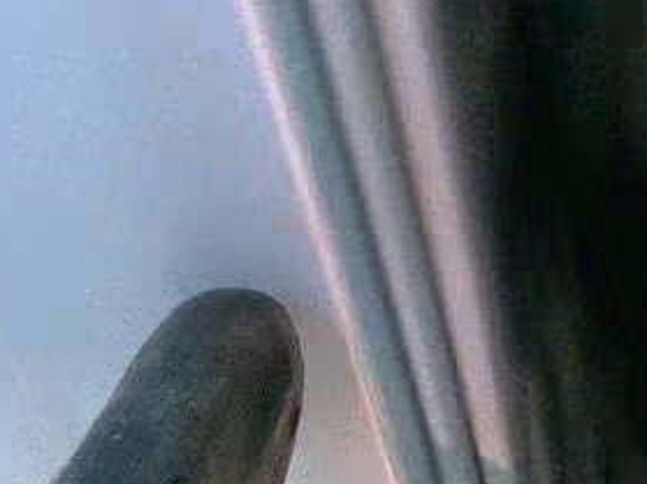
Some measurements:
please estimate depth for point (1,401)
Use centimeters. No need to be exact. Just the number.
12
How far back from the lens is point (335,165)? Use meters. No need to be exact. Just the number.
0.08
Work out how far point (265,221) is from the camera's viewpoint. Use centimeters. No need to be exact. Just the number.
10
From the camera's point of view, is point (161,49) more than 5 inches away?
no
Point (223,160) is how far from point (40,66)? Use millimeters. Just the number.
19
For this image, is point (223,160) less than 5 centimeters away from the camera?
no
